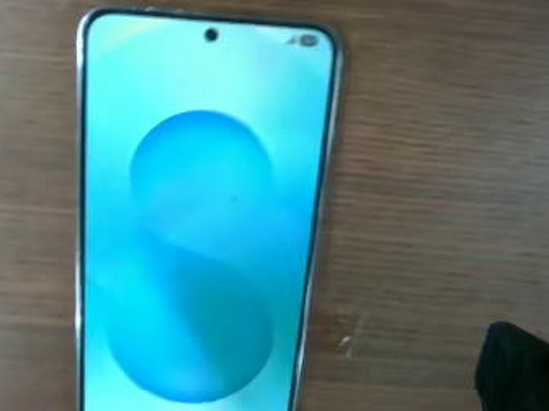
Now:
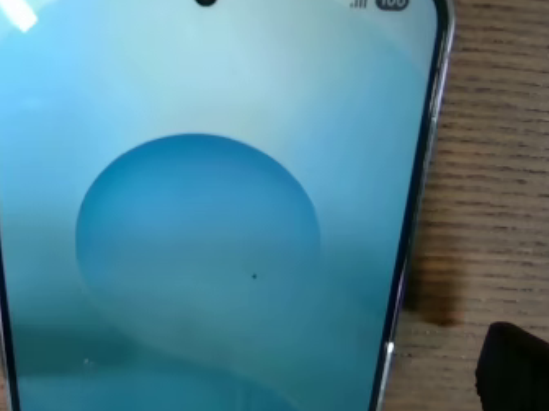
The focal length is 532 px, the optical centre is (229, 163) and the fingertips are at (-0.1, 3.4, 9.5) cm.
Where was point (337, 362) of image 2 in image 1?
[279, 257]
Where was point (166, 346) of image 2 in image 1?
[176, 241]
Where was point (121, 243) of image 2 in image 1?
[157, 174]
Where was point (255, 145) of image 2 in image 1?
[235, 118]
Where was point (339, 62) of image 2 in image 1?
[281, 73]
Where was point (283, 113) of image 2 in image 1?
[251, 100]
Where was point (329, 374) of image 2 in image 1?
[275, 264]
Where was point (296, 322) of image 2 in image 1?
[258, 230]
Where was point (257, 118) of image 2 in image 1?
[237, 103]
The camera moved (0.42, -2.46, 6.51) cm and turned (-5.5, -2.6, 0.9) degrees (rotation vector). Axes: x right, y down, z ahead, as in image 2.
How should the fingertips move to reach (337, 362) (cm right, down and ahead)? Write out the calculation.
Match in image 1: (279, 257)
Lens distortion: small
Without the rotation = (279, 257) rotated by (5.5, 2.6, -0.9) degrees = (304, 204)
Shift in y = 204 - 362 = -158 px
Pixels from centre = 204 - 163 = 41 px
Depth = (focal length × move down - pixels from centre × move ahead) / shift = (532 × (-2.46) - 41 × 6.51) / (-158) = (-1308.72 - 266.91) / (-158) = -1575.63 / (-158) = 10.0 cm
Right of the camera = (x - centre x) × depth / focal length = (337 - 229) × 10.0 / 532 = 2.0 cm
Down from the camera = (y - centre y) × depth / focal length = (362 - 163) × 10.0 / 532 = 3.7 cm
From the fingertips = (right, down, depth) - fingertips = (2.0, 3.7, 10.0) - (-0.1, 3.4, 9.5) = (2.1, 0.3, 0.5) cm
Would closing now pinch that exact spot? maybe
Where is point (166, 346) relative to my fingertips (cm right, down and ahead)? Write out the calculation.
Match in image 1: (176, 241)
Lens distortion: small
Without the rotation = (176, 241) rotated by (5.5, 2.6, -0.9) degrees = (202, 190)
Shift in y = 190 - 346 = -156 px
Pixels from centre = 190 - 163 = 27 px
Depth = (focal length × move down - pixels from centre × move ahead) / shift = (532 × (-2.46) - 27 × 6.51) / (-156) = (-1308.72 - 175.77) / (-156) = -1484.49 / (-156) = 9.5 cm
Right of the camera = (x - centre x) × depth / focal length = (166 - 229) × 9.5 / 532 = -1.1 cm
Down from the camera = (y - centre y) × depth / focal length = (346 - 163) × 9.5 / 532 = 3.3 cm
From the fingertips = (right, down, depth) - fingertips = (-1.1, 3.3, 9.5) - (-0.1, 3.4, 9.5) = (-1.0, -0.1, 0.0) cm
Would closing now pinch that exact spot? yes
